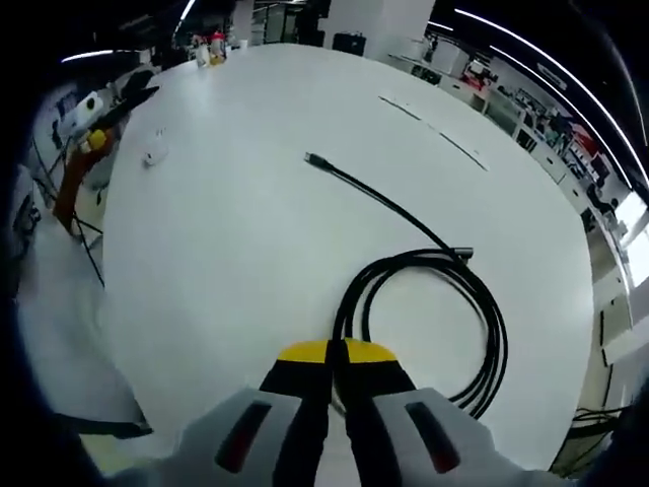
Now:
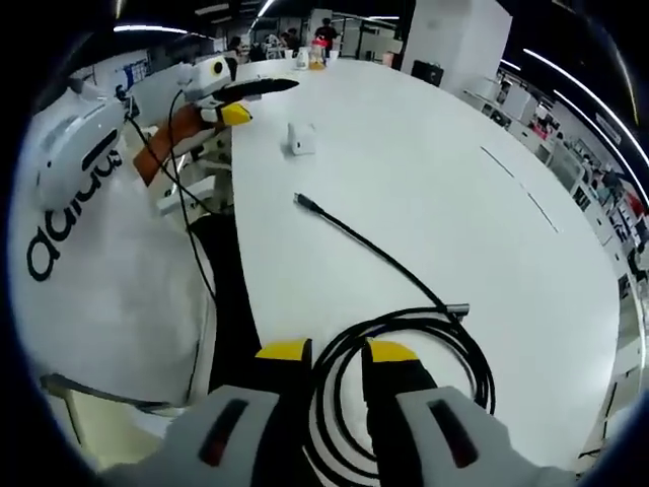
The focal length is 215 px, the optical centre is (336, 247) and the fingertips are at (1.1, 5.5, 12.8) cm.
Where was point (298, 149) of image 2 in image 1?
[150, 159]
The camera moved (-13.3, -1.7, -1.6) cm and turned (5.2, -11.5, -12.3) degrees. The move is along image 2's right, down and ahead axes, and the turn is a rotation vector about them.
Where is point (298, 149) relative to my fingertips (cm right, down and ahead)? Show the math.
Match in image 1: (150, 159)
Lens distortion: too large to triangulate
Depth ~ 27.2 cm
Right of the camera ~ -5.2 cm
Down from the camera ~ -13.5 cm
From the fingertips = (right, down, depth) - fingertips = (-5.2, -13.5, 27.2) - (1.1, 5.5, 12.8) = (-6.3, -19.0, 14.4) cm
Would closing now pinch that exact spot? no
